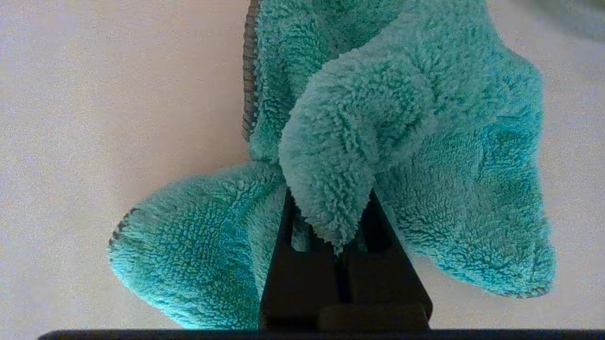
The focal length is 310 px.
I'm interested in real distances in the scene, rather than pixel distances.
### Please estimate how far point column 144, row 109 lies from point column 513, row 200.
Roughly 15.7 centimeters.

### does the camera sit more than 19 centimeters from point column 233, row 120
No.

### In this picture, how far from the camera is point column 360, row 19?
Roughly 11.9 centimeters.

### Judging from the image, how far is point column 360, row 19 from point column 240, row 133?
Roughly 6.7 centimeters.

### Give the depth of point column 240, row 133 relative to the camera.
Roughly 12.8 centimeters.

